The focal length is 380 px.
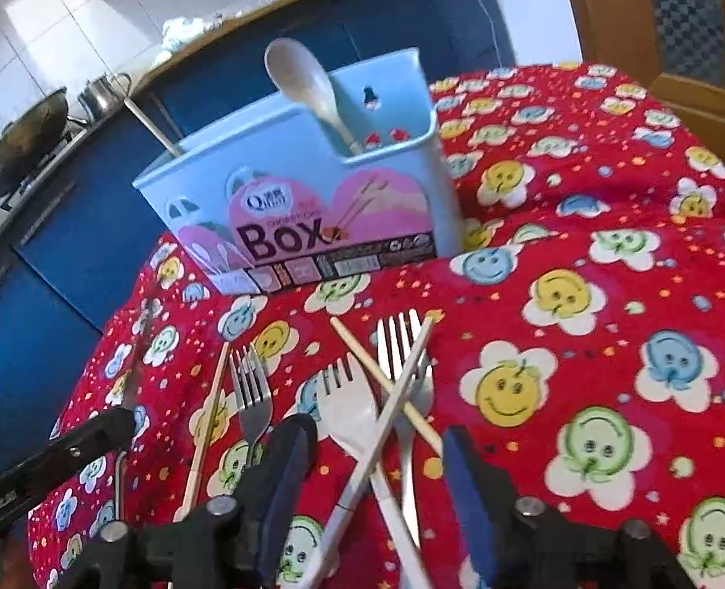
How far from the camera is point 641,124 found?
0.736 feet

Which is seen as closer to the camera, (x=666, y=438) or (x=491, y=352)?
(x=666, y=438)

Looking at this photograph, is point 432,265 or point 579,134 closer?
point 432,265

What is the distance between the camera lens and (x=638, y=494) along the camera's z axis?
8.8 centimetres

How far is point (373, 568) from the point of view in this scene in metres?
0.111

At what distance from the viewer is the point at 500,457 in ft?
0.399

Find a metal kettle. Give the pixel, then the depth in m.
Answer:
(105, 90), 0.760 m

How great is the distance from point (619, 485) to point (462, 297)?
0.374 ft

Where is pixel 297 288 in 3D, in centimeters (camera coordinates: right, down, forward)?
(-4.2, -0.4, 24.3)

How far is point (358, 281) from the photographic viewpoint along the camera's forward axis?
0.731 ft

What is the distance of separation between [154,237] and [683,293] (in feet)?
2.552

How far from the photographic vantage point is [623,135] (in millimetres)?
220

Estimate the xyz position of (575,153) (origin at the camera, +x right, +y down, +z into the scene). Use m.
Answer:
(0.146, -0.102, 0.220)

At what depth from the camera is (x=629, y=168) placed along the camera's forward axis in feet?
0.640

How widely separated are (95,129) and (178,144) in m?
0.458

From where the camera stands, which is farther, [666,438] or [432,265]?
[432,265]

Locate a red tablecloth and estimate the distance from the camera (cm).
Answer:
(647, 293), 13.6 cm

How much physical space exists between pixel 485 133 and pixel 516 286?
0.176 metres

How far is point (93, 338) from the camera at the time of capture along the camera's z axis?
62.3cm
